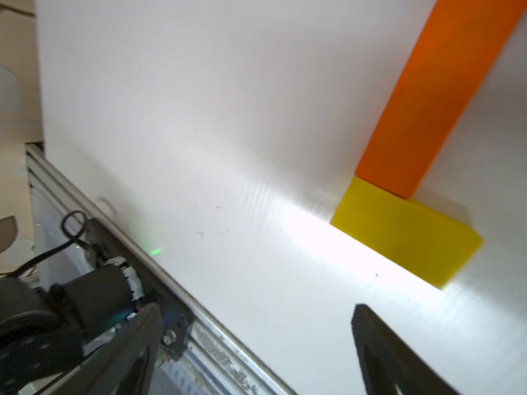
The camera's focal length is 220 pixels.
Does the extended centerline of the gripper come within 4 centimeters of the short yellow block located at (429, 243)? No
What's the fingertip-to-target distance if the target is the orange block located at (466, 30)? Answer in a sentence. From the end effector fingertips to the orange block located at (466, 30) it is 13.6 centimeters.
Along the gripper's pointing direction, would the short yellow block located at (429, 243) lie beyond a 0.8 centimeters advance? Yes
